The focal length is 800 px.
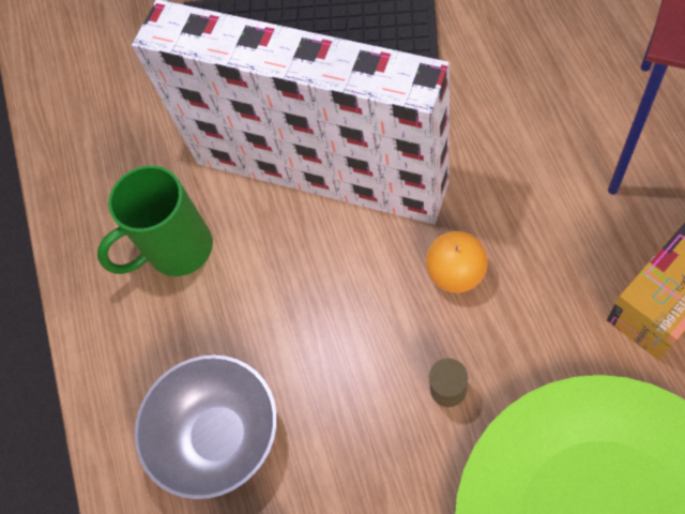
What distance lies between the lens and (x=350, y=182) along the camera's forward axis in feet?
2.642

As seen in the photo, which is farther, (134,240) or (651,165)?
(651,165)

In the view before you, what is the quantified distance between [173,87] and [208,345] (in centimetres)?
25.2

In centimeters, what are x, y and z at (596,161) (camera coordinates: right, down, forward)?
(26.9, -10.2, 83.5)

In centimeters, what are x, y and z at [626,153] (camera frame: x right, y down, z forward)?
(26.9, -9.8, 74.5)

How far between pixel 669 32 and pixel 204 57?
14.96 inches

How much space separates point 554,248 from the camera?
0.801m

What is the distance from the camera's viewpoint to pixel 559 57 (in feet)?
2.935

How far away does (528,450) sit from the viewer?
71.4 centimetres

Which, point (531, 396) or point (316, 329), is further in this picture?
point (316, 329)

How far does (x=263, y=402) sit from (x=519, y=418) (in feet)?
0.774

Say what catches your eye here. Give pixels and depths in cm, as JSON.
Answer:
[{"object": "cylinder", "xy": [448, 382], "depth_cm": 71.6}, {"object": "bowl", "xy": [206, 426], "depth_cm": 76.6}, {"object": "box", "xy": [681, 280], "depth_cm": 70.2}]

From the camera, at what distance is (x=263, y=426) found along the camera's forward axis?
748 millimetres

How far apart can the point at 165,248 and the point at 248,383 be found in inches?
6.01

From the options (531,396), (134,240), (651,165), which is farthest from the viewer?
(651,165)

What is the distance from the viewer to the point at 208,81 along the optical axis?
2.366 feet

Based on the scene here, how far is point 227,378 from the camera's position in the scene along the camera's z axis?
2.519 ft

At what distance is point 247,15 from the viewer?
0.950m
